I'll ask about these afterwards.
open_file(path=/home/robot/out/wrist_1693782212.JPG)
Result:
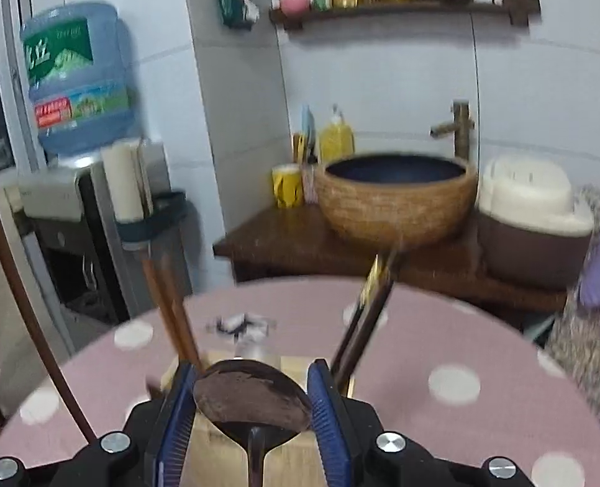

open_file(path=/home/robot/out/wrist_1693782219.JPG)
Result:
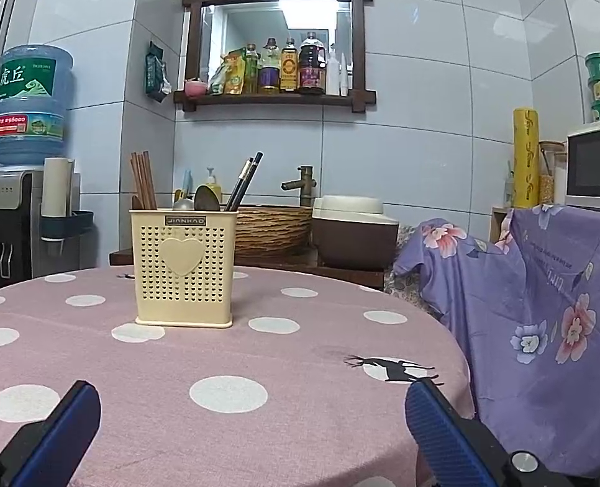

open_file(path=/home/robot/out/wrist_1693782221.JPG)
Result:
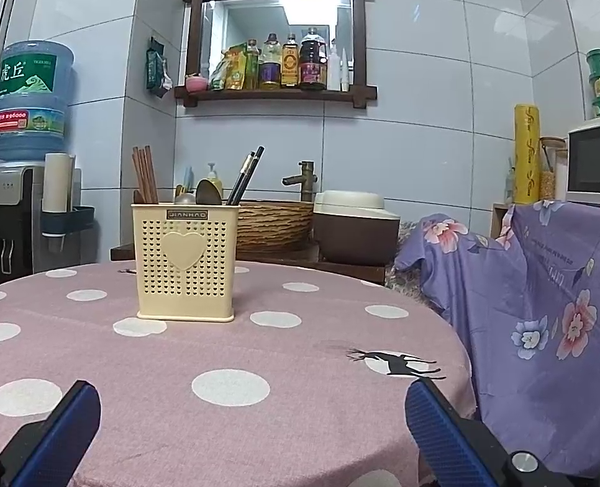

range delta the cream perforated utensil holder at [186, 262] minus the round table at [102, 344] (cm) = 9.7
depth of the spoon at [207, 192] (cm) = 51.2
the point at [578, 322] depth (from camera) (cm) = 67.4
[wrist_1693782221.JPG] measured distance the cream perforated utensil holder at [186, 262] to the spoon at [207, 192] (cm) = 10.4
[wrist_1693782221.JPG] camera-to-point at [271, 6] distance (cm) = 135.3
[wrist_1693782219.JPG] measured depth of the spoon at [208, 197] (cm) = 51.5
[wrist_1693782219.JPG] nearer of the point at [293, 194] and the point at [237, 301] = point at [237, 301]
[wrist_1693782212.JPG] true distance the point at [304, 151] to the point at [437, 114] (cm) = 41.3
